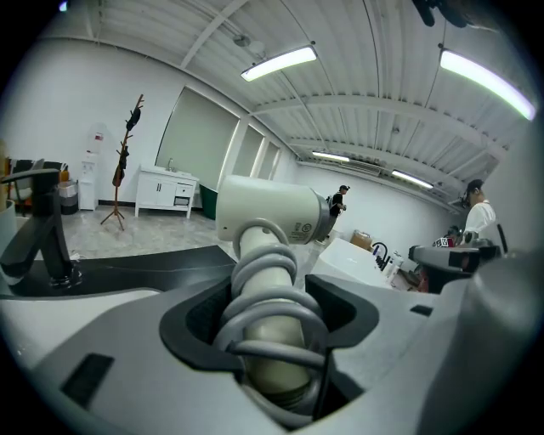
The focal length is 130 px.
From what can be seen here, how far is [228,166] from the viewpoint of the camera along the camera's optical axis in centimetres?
304.7

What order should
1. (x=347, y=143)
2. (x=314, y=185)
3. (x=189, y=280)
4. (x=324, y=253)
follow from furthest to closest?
(x=314, y=185)
(x=347, y=143)
(x=324, y=253)
(x=189, y=280)

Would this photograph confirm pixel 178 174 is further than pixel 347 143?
No

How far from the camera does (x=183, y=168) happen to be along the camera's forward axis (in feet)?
7.516

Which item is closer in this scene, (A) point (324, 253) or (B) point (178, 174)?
(A) point (324, 253)

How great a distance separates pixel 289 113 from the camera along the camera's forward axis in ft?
8.487

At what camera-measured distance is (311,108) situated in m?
2.142

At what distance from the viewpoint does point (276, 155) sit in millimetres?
4400

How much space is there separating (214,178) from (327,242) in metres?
3.773

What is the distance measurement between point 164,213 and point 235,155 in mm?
2174

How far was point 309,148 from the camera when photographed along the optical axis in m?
4.131

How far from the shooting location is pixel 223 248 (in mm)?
1738

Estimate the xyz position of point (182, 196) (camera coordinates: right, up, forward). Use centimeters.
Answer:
(-164.0, 34.8, 207.2)

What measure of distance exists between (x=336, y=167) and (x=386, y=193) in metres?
1.975

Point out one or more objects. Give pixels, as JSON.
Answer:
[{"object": "hair dryer", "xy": [274, 210]}, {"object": "grey coiled cord", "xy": [270, 296]}]

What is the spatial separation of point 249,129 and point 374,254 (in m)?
4.053

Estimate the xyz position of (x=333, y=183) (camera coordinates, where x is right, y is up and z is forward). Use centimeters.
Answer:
(238.1, 120.9, 452.8)

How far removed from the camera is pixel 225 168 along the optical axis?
9.918ft
